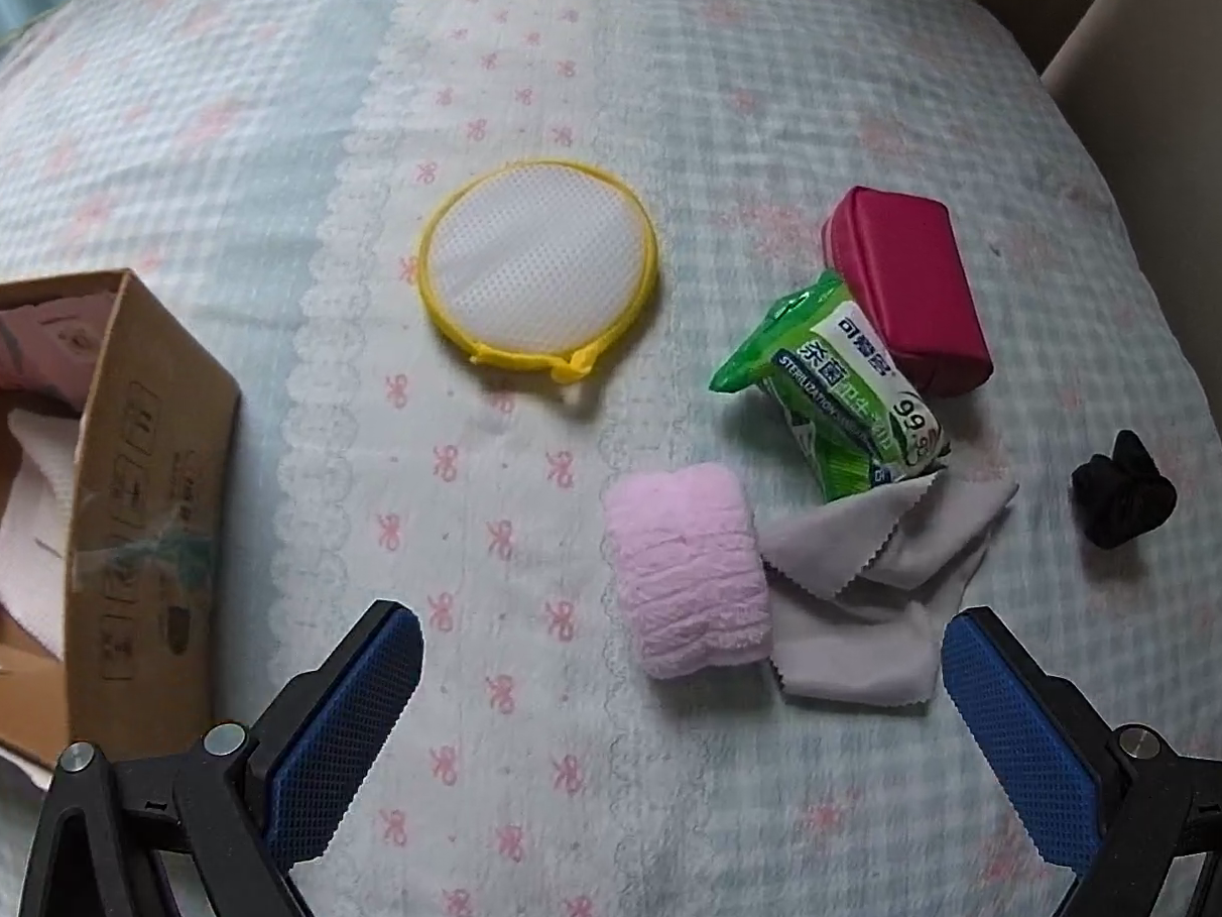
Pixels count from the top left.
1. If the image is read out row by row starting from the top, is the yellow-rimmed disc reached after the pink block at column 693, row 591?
no
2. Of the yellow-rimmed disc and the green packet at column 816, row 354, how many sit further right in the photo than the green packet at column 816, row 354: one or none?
none
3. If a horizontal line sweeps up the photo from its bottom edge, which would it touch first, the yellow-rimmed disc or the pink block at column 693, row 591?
the pink block
